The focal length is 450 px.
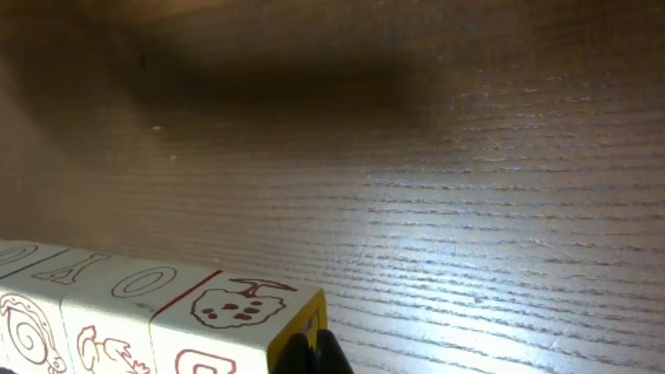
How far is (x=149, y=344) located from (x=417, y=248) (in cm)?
11.2

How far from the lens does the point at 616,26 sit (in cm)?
14.0

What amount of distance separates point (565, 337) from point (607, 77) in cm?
9.1

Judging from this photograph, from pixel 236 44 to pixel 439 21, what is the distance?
0.086m

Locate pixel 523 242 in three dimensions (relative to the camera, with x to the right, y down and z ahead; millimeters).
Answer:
(68, 20, 164)

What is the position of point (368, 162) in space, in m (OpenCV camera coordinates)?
(0.014, -0.009, 0.180)

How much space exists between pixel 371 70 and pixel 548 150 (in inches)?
2.67

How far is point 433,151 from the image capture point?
16.9 cm

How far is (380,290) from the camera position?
0.629 feet

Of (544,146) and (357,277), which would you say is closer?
(544,146)

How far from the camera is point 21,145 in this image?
0.275 m

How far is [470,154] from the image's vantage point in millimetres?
164

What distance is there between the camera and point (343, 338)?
20.6cm

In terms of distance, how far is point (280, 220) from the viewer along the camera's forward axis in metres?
0.204

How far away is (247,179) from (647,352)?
166mm

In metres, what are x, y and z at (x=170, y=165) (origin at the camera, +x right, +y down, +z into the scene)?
(-0.083, -0.011, 0.224)

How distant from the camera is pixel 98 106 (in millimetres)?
236

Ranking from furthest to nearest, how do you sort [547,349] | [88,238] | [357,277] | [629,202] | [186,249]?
[88,238] > [186,249] > [357,277] > [547,349] > [629,202]

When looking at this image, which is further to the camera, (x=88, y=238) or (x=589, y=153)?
(x=88, y=238)

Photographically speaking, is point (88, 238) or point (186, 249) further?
point (88, 238)

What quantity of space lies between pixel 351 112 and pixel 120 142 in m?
0.135

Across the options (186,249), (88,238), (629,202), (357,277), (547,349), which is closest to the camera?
(629,202)

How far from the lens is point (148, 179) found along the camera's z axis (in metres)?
0.233
